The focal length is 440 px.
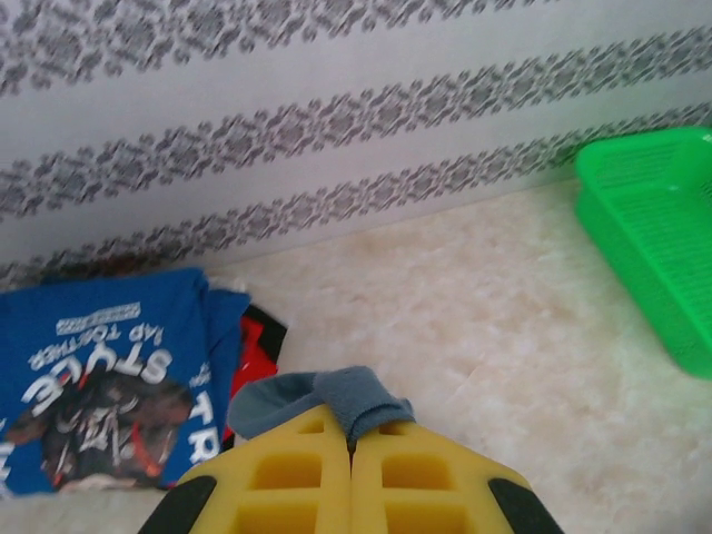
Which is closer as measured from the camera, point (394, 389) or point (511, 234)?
point (394, 389)

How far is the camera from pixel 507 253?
0.648m

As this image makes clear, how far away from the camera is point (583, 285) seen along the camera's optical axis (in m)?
0.615

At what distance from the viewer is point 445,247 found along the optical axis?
65.4cm

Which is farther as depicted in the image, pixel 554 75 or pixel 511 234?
pixel 511 234

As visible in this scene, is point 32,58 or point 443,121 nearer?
point 32,58

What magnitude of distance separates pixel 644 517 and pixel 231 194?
1.909ft

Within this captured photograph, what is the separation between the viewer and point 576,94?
58.3 cm

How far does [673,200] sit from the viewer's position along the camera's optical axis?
0.696 meters

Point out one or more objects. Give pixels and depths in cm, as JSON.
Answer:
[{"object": "green basket", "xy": [656, 223], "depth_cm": 67.2}]

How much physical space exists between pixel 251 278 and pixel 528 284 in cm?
39.3

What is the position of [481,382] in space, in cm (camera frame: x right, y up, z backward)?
(16.3, -13.7, -53.8)

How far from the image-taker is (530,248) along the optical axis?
651 millimetres

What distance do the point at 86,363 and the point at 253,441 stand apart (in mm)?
436

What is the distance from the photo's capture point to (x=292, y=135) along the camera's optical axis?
498mm

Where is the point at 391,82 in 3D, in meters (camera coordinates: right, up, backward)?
(0.047, 0.208, -0.484)

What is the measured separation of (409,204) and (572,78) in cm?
26.6

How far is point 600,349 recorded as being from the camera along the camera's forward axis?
0.560m
